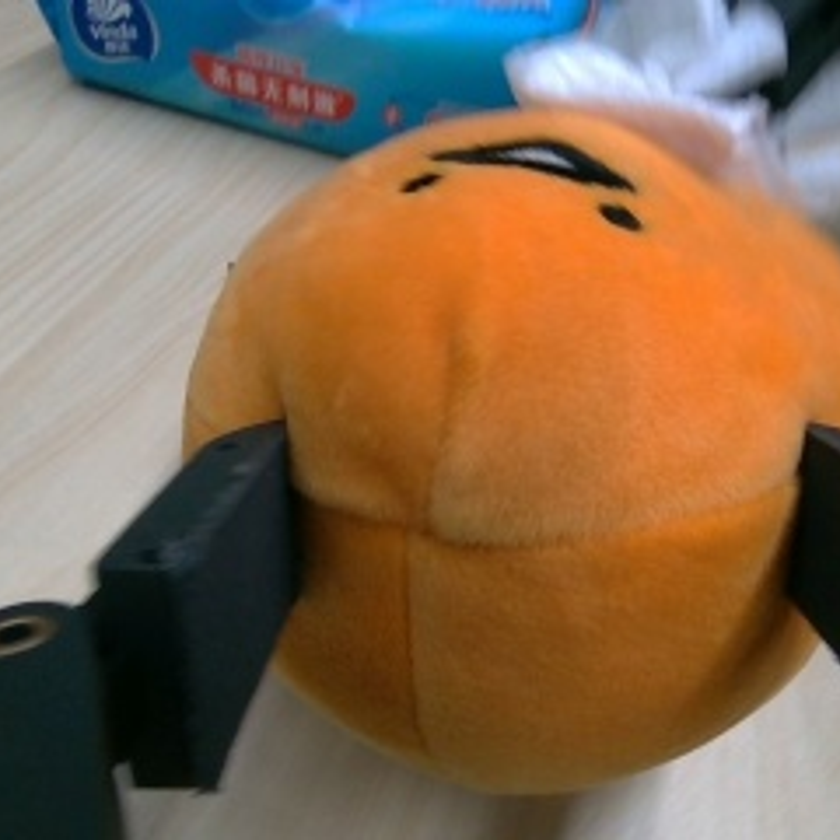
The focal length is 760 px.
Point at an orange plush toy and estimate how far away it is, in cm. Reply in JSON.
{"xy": [544, 330], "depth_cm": 7.6}
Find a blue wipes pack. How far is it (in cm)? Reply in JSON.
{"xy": [330, 75], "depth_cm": 25.7}
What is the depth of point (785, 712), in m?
0.168
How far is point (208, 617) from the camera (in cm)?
6.6
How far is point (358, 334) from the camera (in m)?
0.081
